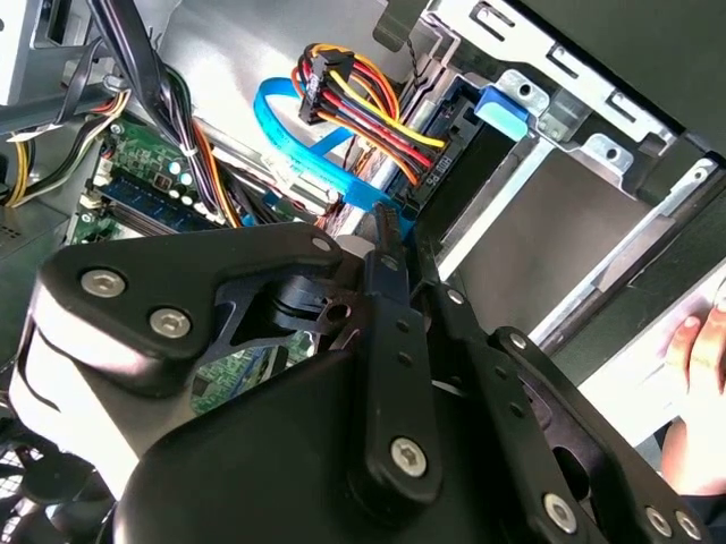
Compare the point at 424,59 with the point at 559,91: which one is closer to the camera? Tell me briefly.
That's the point at 559,91.
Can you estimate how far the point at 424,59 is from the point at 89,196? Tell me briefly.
That's roughly 23.1 cm.
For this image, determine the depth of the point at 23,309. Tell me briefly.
It's about 33.5 cm away.
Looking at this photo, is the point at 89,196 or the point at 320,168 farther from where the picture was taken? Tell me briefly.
The point at 89,196 is the farther one.
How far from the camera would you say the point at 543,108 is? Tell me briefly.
Its depth is about 13.7 cm.
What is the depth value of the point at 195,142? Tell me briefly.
I'd estimate 23.3 cm.
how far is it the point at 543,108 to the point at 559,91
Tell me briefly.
Looks like 0.7 cm.
